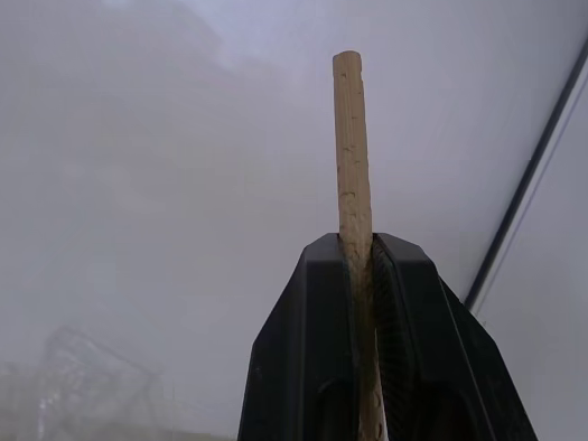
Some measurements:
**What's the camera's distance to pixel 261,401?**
About 0.060 metres.

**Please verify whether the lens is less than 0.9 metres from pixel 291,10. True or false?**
True.

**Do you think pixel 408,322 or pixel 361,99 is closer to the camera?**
Pixel 408,322.

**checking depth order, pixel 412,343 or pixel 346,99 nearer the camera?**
Pixel 412,343.

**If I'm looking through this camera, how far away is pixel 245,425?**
About 0.058 metres.

